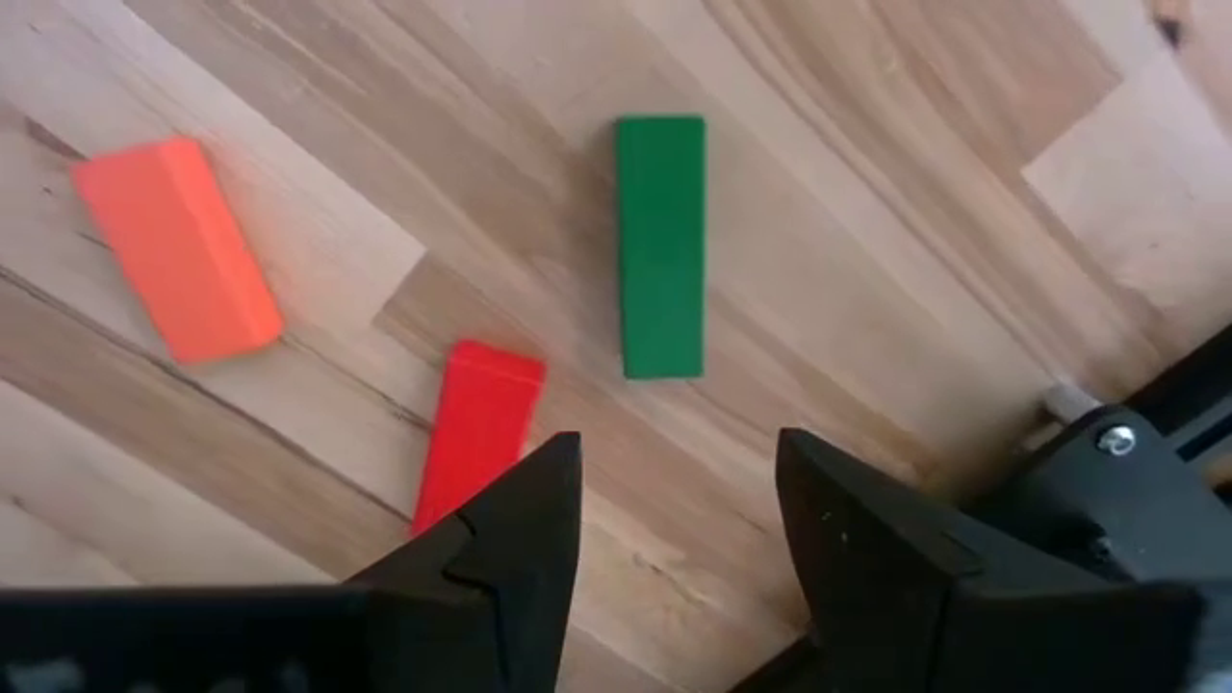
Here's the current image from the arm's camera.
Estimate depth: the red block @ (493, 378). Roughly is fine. approx. 19 cm
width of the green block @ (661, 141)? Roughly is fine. approx. 2 cm
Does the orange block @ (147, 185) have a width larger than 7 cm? no
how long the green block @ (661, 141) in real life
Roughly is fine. approx. 7 cm
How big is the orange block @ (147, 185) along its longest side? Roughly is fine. approx. 6 cm
